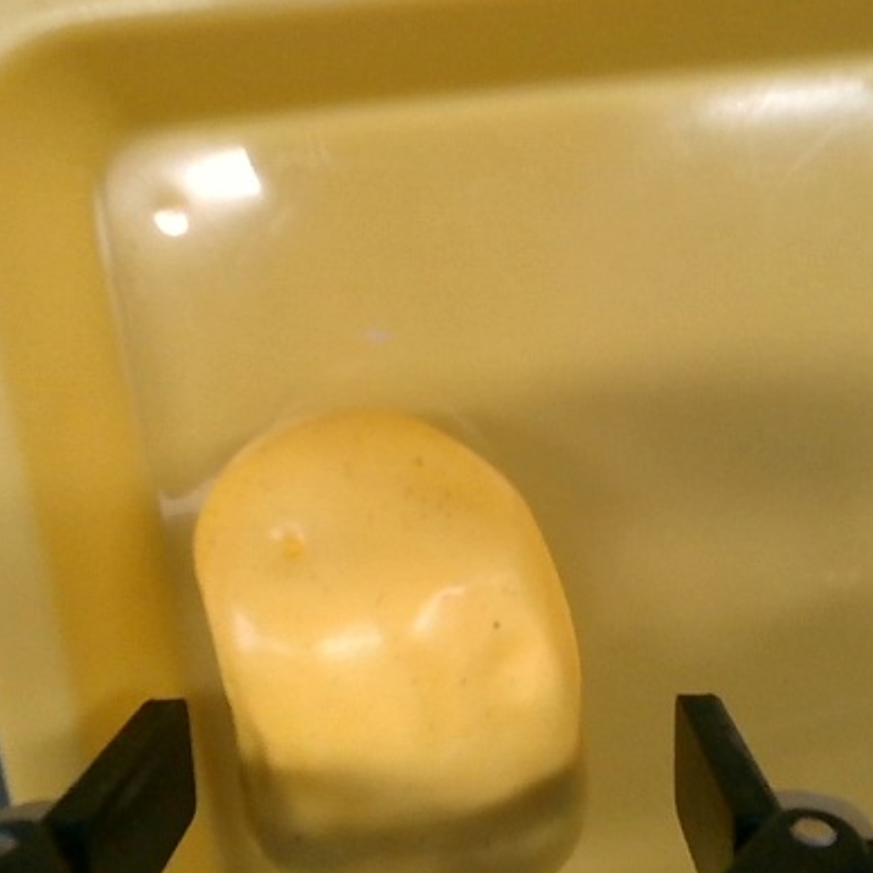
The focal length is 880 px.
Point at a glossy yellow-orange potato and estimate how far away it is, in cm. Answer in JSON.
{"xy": [390, 626], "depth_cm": 13.0}
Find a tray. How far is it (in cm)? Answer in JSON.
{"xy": [766, 210], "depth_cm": 18.0}
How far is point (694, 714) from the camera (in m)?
0.142
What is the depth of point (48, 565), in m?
0.150
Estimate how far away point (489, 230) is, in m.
0.174
